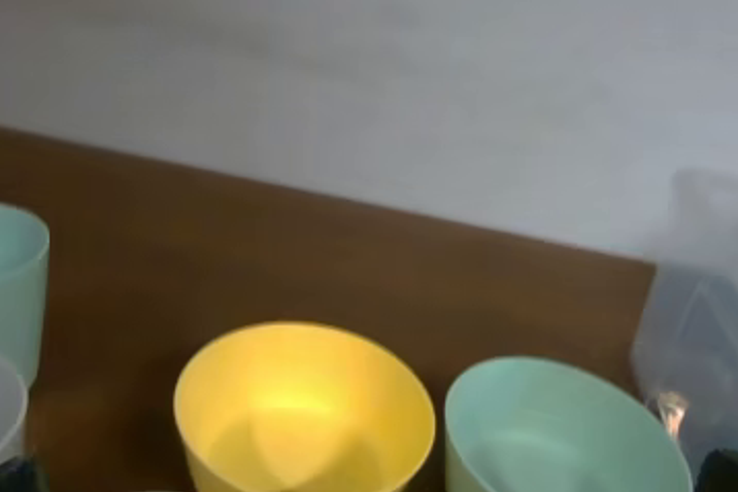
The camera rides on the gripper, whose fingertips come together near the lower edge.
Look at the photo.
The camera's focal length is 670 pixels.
- camera range to the yellow bowl at [304, 408]: 14 in
- left or right from the jaws to the yellow bowl at [304, 408]: left
